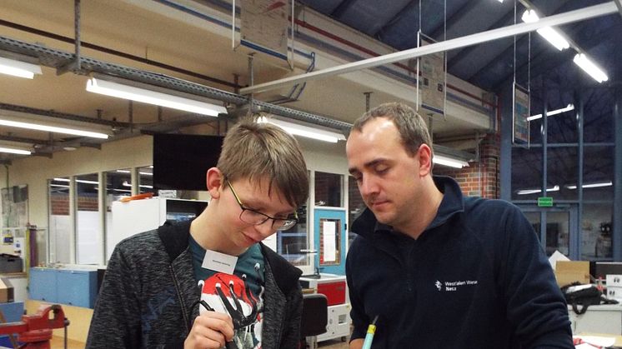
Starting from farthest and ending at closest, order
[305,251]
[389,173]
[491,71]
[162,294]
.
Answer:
1. [491,71]
2. [305,251]
3. [389,173]
4. [162,294]

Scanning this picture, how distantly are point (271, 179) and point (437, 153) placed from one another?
6.27 meters

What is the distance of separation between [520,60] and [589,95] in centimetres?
161

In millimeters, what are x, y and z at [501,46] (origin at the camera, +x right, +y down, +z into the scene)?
(2978, -2007, 7547)

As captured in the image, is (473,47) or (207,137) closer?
(207,137)

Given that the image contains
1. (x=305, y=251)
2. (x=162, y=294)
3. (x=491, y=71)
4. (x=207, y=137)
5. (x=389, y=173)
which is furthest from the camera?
(x=491, y=71)

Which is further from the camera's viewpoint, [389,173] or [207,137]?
[207,137]

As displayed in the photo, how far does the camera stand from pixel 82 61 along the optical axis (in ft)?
12.1

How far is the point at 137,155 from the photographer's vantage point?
7207 millimetres

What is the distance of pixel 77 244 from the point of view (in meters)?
8.32

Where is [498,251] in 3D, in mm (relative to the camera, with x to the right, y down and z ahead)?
(508, 211, 1312)

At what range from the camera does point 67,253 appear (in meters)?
8.52

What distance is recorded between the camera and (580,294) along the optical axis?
14.4ft

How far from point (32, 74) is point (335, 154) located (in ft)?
17.7

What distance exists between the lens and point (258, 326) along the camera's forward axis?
118 cm

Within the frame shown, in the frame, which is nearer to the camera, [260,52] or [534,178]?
[260,52]

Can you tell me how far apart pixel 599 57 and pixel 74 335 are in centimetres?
945

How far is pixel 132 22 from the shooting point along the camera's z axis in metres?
4.14

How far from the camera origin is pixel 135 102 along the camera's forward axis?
21.8 feet

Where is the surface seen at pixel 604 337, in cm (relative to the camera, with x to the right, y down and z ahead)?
(185, 103, 304)

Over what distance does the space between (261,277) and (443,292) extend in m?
0.51

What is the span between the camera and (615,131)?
8.30 metres

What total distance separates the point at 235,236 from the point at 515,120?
6.10m
